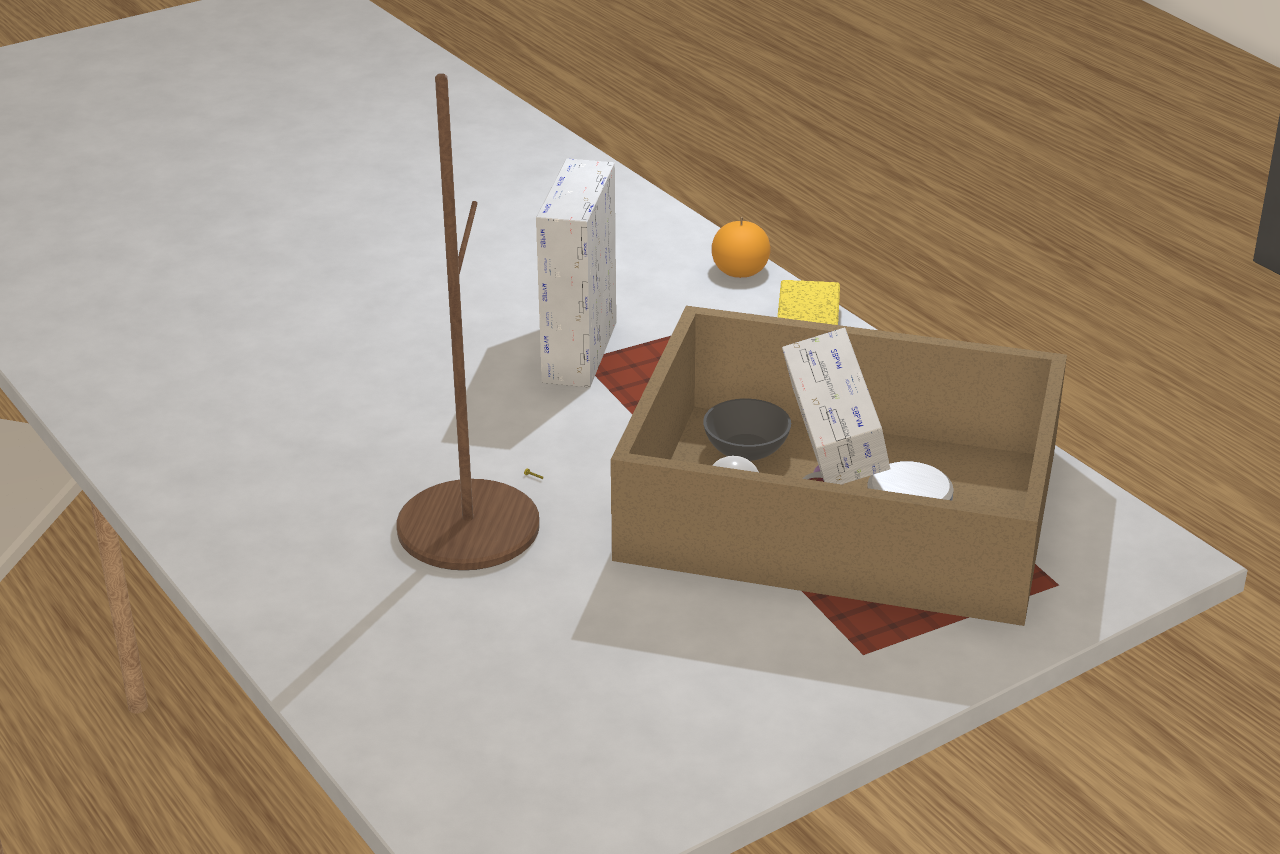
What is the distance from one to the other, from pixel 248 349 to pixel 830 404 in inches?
28.63

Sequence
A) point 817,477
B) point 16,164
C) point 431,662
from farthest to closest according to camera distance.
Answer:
point 16,164, point 817,477, point 431,662

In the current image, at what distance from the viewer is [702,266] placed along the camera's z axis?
2.50m

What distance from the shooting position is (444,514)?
2052 mm

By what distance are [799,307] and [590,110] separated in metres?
2.46

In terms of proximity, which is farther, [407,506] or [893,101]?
[893,101]

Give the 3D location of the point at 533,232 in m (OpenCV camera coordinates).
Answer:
(-0.133, -0.244, 2.580)

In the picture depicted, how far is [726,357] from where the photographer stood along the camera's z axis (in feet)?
7.19

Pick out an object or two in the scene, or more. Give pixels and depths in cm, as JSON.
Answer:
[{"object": "box", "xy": [836, 407], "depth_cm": 198.5}]

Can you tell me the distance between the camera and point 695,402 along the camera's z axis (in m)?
2.23

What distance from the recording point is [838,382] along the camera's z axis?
6.567 feet

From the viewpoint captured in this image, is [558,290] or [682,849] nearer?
[682,849]

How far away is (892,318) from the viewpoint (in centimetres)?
392.8

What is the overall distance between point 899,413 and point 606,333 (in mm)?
364

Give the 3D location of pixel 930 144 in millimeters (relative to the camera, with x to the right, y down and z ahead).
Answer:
(644, -626, 4564)

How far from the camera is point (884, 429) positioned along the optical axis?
2.19 meters

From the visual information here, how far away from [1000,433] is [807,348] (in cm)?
25.8

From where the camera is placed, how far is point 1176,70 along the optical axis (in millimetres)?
4898
